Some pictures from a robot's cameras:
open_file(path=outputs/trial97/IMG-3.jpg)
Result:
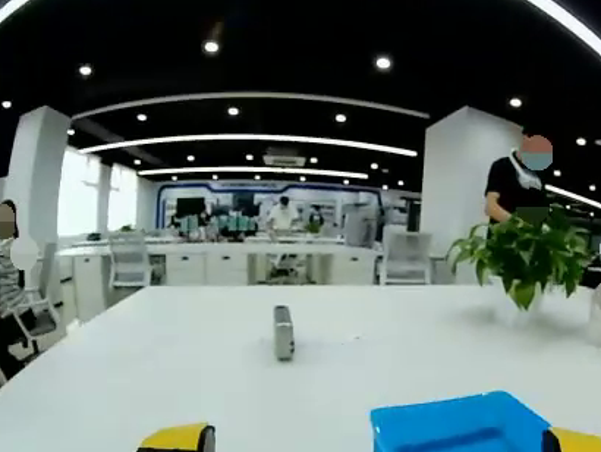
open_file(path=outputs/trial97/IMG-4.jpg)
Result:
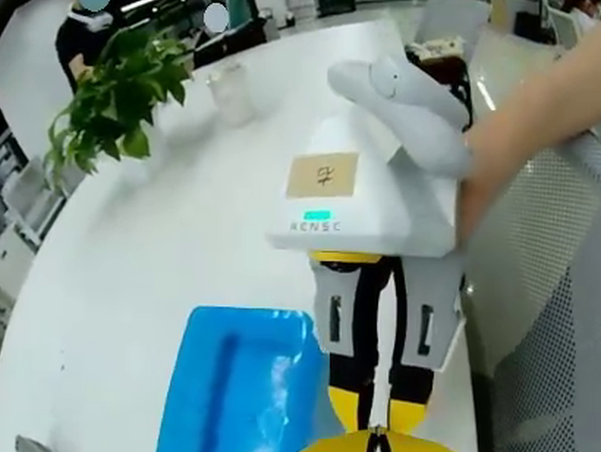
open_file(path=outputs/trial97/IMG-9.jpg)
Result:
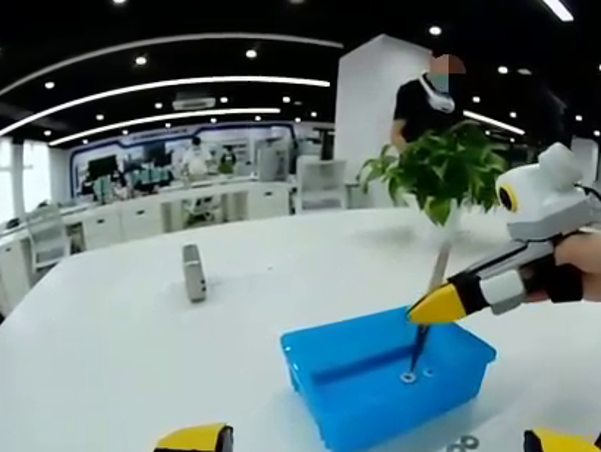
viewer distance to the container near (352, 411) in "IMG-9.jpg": 0.2 m
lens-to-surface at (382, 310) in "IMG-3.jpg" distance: 0.8 m
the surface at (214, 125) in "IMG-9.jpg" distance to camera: 5.6 m
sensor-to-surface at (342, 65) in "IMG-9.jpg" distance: 3.8 m
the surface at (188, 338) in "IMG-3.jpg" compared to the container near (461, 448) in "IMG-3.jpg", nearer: the container near (461, 448) in "IMG-3.jpg"
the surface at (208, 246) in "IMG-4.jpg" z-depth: 0.4 m
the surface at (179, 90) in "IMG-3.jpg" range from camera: 3.5 m
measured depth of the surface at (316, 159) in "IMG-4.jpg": 0.1 m
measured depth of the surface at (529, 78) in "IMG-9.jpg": 3.0 m
